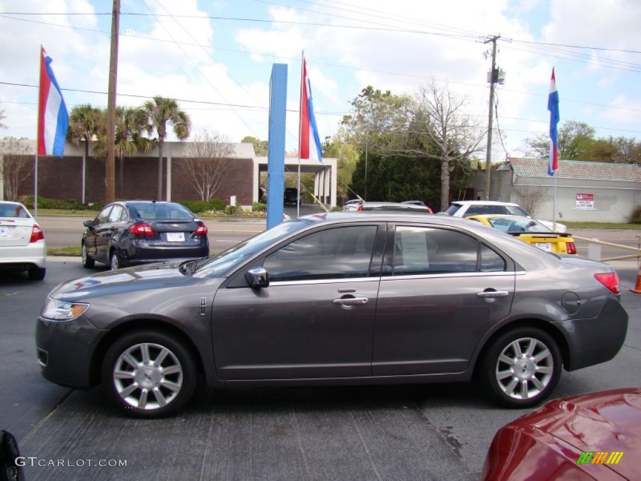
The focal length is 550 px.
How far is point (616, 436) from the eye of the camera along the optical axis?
2.01m

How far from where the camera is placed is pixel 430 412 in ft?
14.6

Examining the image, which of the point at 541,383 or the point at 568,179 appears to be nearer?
the point at 541,383

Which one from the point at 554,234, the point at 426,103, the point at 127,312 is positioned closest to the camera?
the point at 127,312

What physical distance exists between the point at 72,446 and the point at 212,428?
3.09 ft

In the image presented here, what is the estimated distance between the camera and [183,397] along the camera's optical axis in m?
4.11

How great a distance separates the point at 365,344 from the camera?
13.8 ft

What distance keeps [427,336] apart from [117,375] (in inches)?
93.3

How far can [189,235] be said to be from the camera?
10.2 meters

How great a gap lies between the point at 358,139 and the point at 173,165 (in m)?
15.1

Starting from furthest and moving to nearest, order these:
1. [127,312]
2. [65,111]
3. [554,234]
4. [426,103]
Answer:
[426,103] → [65,111] → [554,234] → [127,312]

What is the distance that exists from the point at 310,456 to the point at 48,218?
98.7 feet

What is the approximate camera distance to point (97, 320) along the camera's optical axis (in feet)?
13.2

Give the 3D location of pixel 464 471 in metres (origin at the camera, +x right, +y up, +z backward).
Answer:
(0.92, -1.46, -3.46)

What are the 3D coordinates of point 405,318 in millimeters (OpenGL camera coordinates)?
(660, -606, -4246)

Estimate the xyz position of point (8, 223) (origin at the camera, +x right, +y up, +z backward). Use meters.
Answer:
(-5.34, 0.29, -9.34)

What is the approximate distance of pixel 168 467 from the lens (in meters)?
3.42

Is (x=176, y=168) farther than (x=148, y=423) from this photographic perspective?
Yes

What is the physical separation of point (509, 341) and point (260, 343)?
2.01m

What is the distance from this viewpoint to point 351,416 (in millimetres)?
4320

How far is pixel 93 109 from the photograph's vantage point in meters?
36.8

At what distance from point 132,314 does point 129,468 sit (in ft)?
3.58
